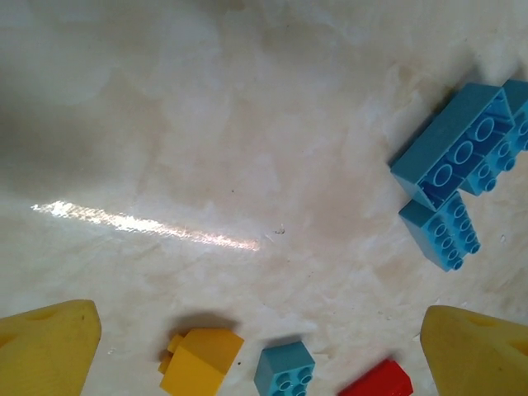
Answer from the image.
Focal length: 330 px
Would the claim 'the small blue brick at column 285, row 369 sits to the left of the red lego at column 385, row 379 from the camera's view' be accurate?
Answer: yes
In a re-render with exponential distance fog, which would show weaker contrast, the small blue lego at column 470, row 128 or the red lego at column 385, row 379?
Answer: the red lego
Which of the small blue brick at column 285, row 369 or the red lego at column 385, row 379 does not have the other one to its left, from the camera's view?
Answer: the small blue brick
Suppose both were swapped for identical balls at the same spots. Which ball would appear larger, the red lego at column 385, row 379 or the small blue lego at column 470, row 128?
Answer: the small blue lego
